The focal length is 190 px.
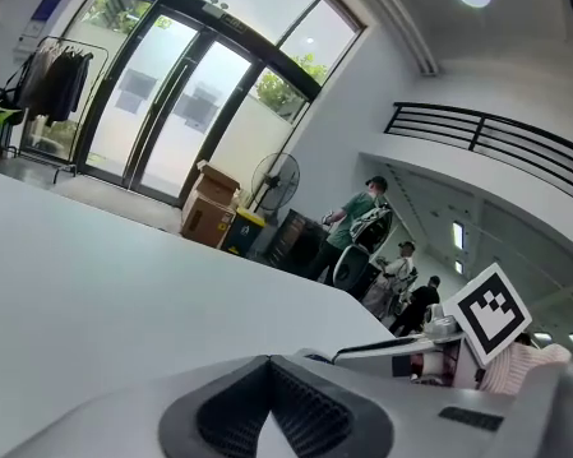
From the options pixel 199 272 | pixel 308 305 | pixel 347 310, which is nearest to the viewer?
pixel 199 272

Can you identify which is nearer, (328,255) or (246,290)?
(246,290)

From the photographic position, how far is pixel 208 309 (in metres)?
0.231

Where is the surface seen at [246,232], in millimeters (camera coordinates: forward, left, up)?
(2233, 461, -39)

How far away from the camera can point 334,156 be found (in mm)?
3020

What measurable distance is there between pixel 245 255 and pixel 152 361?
2.425m

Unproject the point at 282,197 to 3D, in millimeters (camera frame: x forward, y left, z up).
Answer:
(2847, 53, 469)

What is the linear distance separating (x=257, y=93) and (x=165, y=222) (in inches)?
82.34

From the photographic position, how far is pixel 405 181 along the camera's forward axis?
360.4cm

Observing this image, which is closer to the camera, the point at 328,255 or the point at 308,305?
the point at 308,305

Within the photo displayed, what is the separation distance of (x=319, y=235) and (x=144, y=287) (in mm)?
2466

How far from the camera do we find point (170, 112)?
6.692 ft

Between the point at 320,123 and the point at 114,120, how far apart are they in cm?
270.5

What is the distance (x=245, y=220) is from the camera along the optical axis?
218.3 cm

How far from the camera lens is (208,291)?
26.4cm

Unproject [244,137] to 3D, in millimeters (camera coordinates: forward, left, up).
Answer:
(2595, 561, 1297)

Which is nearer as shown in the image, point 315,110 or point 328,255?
point 328,255

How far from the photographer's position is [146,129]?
1.961m

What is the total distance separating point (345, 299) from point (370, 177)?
11.199ft

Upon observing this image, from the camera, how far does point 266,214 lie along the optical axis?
281.7cm

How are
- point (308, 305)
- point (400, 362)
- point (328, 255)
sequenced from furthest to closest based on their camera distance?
point (328, 255) → point (308, 305) → point (400, 362)

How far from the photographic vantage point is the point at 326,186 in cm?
317.3

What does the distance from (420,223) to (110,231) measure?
610.1 centimetres
